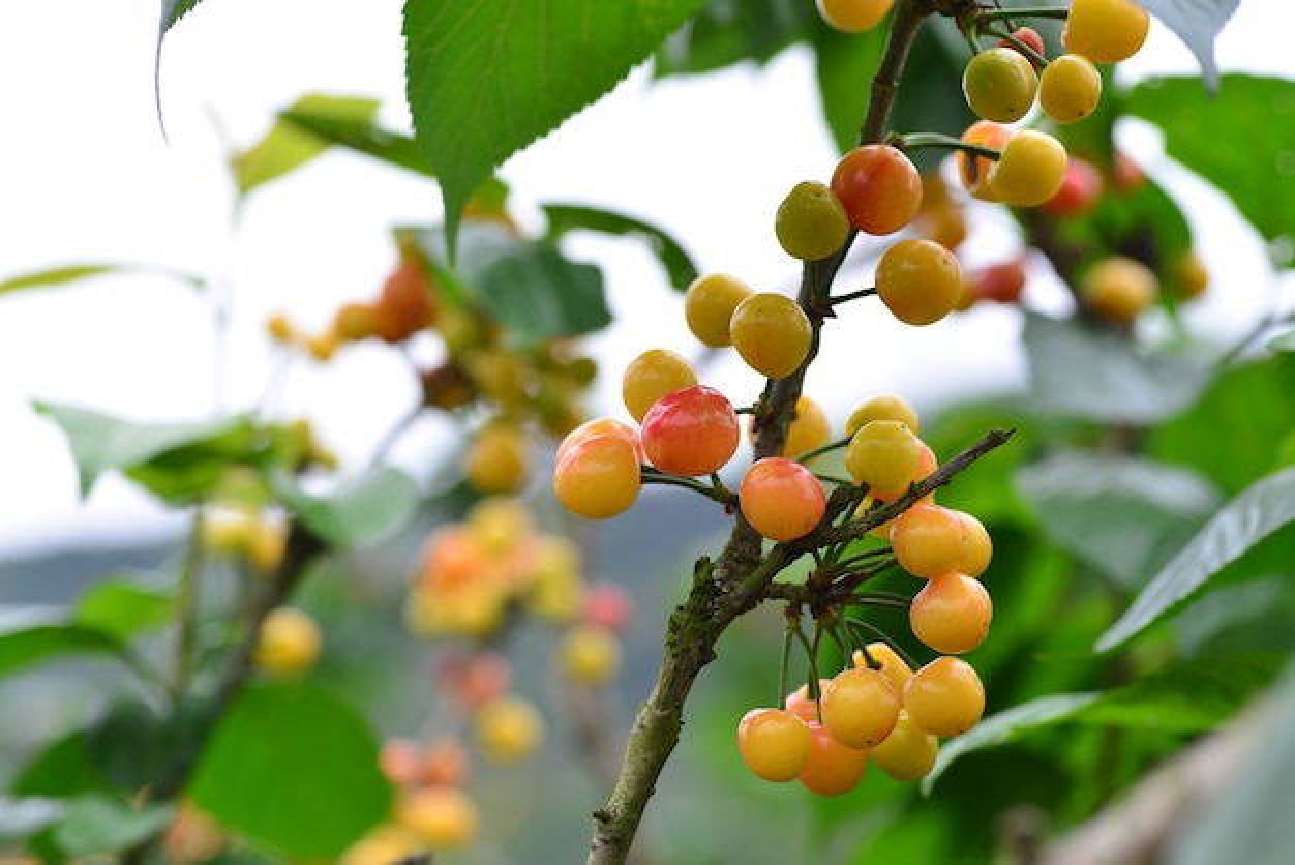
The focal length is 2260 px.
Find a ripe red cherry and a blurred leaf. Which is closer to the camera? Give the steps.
Ripe red cherry: at (689, 431), depth ≈ 43.7 cm
Blurred leaf: at (131, 439), depth ≈ 66.1 cm
Depths: 43.7 < 66.1
Closer to the camera: ripe red cherry
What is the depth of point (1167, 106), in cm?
73.5
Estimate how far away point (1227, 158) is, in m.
0.742
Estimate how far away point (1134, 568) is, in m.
0.637
